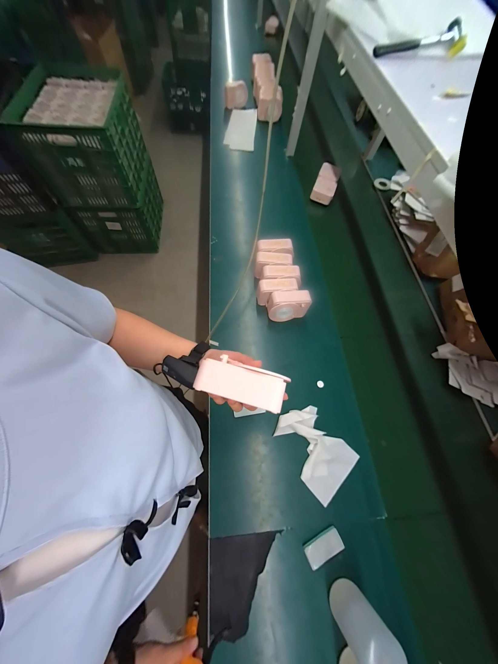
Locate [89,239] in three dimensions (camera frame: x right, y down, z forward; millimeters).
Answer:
(-1096, -637, 1434)

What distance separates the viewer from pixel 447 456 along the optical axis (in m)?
0.644

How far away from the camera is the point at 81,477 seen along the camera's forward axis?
0.173m

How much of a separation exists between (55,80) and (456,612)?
8.411ft

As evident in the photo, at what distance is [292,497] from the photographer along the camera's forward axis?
526 mm

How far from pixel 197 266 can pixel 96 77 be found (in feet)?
3.481

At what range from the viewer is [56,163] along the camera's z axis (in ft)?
3.496

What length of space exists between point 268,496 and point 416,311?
2.871 ft

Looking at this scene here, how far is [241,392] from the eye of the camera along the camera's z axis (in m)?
0.281

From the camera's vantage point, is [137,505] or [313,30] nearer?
[137,505]

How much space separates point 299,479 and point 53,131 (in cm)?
169.1

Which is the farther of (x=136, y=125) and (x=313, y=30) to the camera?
(x=136, y=125)

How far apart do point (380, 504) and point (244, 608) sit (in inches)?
14.92

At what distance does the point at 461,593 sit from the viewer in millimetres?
525

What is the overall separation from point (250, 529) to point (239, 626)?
0.151 meters

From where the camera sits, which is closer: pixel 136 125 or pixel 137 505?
pixel 137 505

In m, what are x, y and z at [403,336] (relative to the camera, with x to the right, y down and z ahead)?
(0.647, 0.018, 0.879)

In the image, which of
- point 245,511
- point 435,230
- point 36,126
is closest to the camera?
point 245,511

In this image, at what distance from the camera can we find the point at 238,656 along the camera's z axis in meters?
0.417

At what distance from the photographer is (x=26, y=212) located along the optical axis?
116.9cm

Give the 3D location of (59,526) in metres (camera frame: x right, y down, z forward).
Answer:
(-0.143, 0.148, 0.158)

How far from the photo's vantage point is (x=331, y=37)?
0.649 m

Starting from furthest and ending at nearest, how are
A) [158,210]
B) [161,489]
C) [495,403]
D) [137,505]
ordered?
[158,210], [495,403], [161,489], [137,505]
